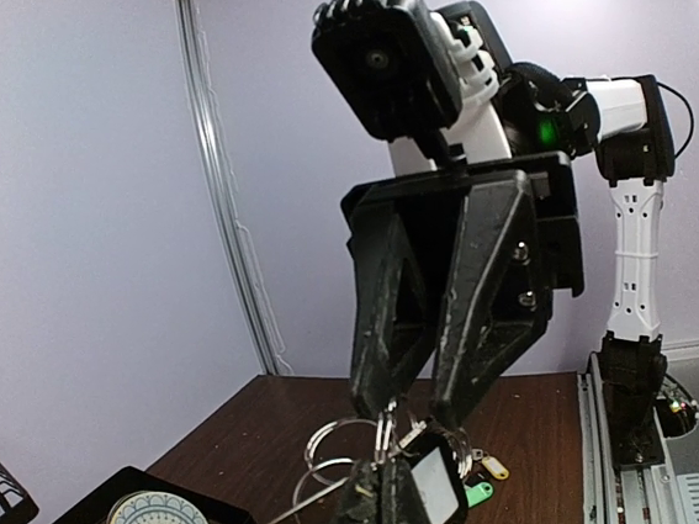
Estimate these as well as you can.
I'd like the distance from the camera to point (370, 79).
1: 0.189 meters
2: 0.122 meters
2: 0.122 meters
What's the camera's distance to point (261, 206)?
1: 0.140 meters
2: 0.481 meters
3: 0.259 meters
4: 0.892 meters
4: 0.892 meters
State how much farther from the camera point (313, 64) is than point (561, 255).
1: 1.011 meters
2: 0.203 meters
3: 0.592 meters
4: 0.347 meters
3: 0.592 meters
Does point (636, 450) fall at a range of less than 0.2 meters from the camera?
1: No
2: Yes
1: No
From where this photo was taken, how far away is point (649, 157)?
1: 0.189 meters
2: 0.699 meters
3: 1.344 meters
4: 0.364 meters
4: 0.364 meters
